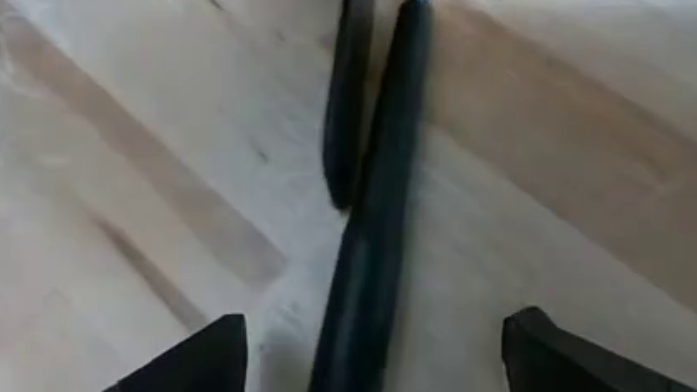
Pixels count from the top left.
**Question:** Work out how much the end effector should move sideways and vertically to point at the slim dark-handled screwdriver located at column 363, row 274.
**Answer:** Left by 0.3cm; up by 1.1cm

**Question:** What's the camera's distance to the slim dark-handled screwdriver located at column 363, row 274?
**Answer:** Approximately 11.0cm

